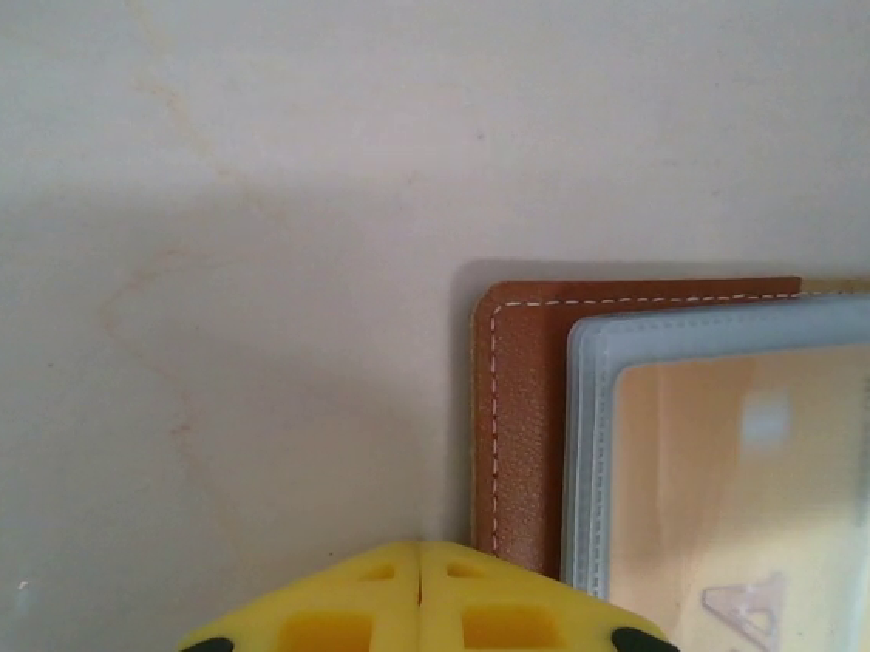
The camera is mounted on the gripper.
| fingertip centering move for the card holder at 521,421 | 1 cm to the right, then 3 cm up |
| claw alignment to the tan card at 751,499 | 5 cm to the right, then 1 cm up |
| the card holder at 521,421 observed depth | 8 cm |
